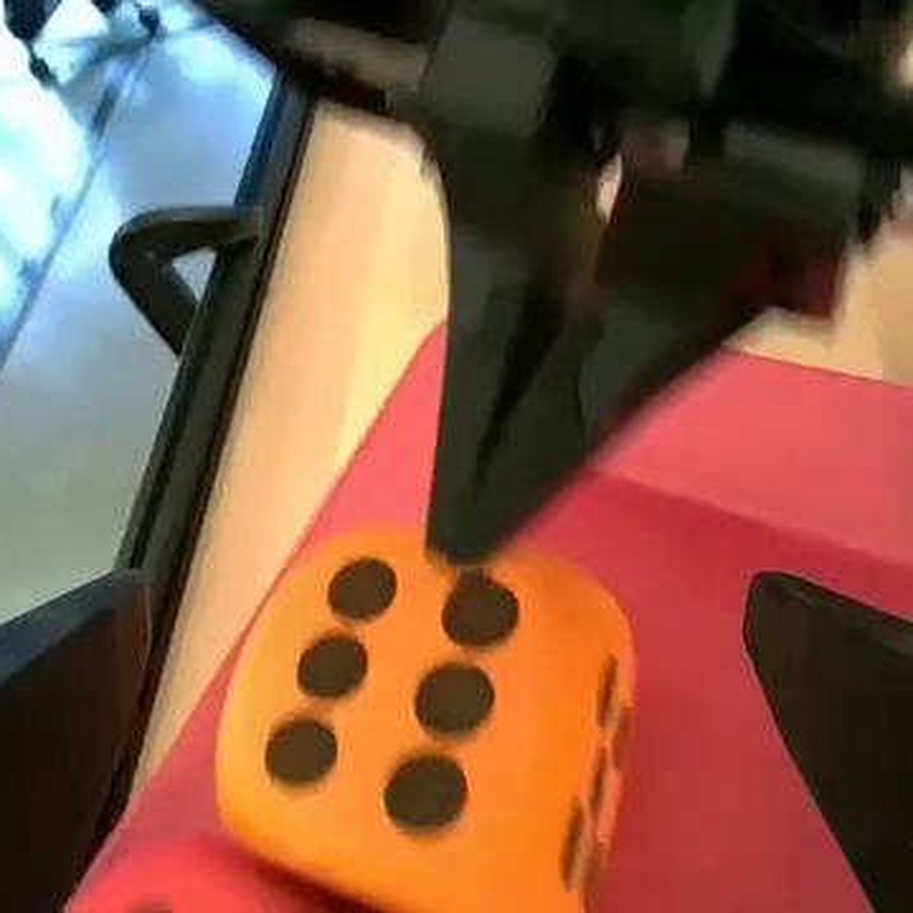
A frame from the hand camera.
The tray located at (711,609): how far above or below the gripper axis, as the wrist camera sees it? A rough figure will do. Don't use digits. Down by three inches.
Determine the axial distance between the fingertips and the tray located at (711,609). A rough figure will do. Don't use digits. Five inches.
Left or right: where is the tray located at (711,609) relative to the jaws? Right.
